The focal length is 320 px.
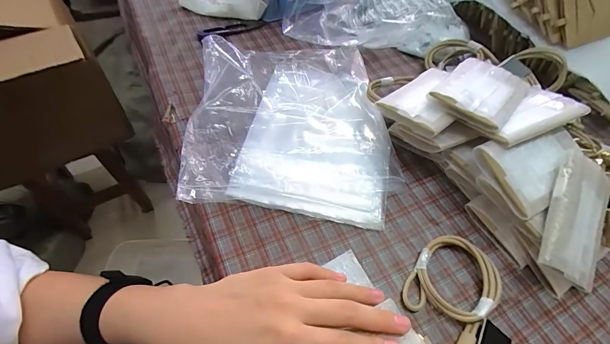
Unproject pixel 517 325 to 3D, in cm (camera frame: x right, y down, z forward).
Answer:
(18.9, 13.7, 28.1)

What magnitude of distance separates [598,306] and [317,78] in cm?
38.8

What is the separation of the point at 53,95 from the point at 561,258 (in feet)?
3.171

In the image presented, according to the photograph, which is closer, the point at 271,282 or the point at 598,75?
the point at 271,282

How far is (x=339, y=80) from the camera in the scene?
16.41 inches

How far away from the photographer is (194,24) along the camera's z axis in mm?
528

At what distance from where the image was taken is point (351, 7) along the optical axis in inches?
20.43

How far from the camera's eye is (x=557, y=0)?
1.332ft

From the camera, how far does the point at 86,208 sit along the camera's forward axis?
947 mm

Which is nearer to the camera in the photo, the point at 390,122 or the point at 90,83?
the point at 390,122

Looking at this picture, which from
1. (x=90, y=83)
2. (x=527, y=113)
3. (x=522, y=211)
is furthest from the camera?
(x=90, y=83)

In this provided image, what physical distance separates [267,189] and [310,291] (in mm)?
114

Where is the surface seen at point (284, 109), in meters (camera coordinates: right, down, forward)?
(-0.026, -0.079, 0.402)

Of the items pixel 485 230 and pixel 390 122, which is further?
pixel 390 122

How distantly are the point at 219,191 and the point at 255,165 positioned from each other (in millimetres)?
48

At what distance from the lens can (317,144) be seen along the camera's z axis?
376 millimetres

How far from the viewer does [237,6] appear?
525mm

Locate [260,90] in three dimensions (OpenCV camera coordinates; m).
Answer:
(-0.059, -0.108, 0.418)

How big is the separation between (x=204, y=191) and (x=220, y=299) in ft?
0.371

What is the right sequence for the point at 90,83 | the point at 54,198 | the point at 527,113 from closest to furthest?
the point at 527,113
the point at 90,83
the point at 54,198

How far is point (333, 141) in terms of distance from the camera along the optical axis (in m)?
0.378

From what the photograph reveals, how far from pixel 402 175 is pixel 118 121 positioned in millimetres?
758

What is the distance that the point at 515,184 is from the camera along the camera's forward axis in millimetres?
292
